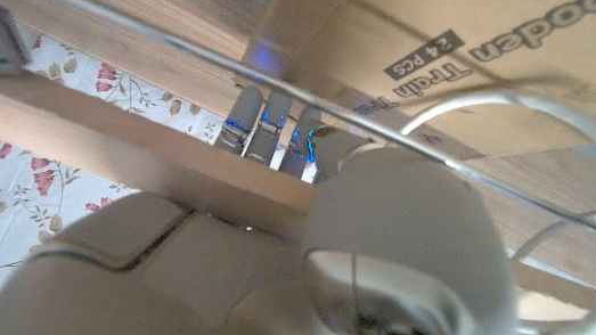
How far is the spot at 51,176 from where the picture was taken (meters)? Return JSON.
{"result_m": 0.370}
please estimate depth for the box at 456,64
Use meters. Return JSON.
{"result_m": 0.107}
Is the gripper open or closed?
It's hard to tell from this view whether the gripper is open or closed.
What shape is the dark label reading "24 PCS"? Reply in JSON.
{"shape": "rectangle"}
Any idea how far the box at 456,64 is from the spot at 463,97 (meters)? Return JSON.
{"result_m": 0.019}
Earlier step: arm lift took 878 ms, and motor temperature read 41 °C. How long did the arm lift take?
The arm lift took 878 ms.
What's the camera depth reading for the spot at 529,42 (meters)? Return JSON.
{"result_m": 0.092}
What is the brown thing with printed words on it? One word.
Box
